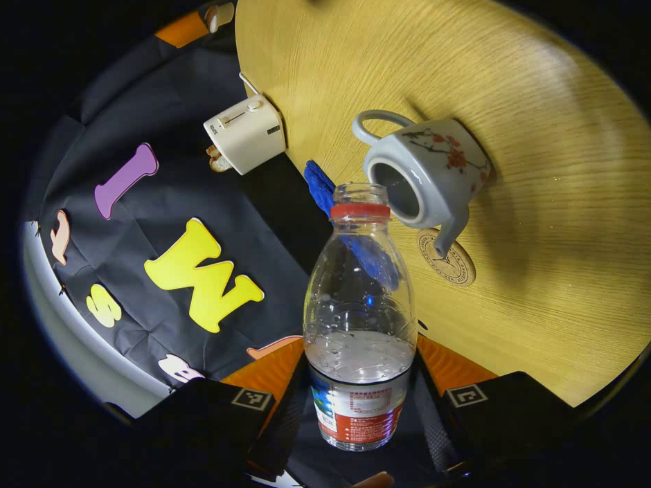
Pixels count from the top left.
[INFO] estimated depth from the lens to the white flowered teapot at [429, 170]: 3.1 inches.
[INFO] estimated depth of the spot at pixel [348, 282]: 3.6 inches.
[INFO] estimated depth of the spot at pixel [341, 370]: 3.4 inches.
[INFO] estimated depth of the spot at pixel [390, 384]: 3.3 inches.
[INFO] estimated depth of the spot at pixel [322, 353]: 3.6 inches.
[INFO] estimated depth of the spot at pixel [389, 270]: 3.6 inches.
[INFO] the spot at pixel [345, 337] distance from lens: 3.4 inches.
